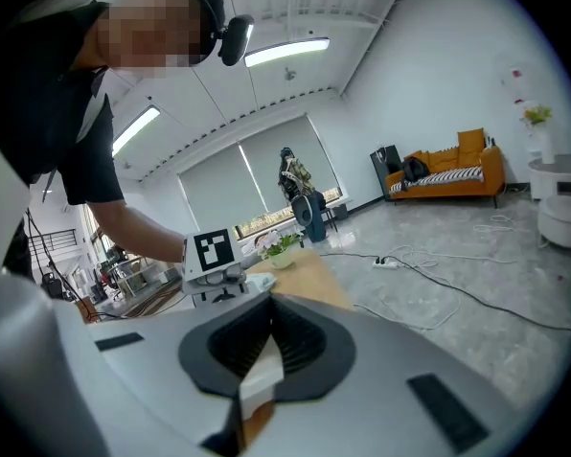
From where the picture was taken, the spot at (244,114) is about 2.71 m away.
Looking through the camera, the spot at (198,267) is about 0.19 m away.
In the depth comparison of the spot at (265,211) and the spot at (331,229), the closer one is the spot at (331,229).
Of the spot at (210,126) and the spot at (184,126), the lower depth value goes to the spot at (184,126).
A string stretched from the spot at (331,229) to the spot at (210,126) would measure 3.50 m.
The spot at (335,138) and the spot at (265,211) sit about 2.53 m from each other.
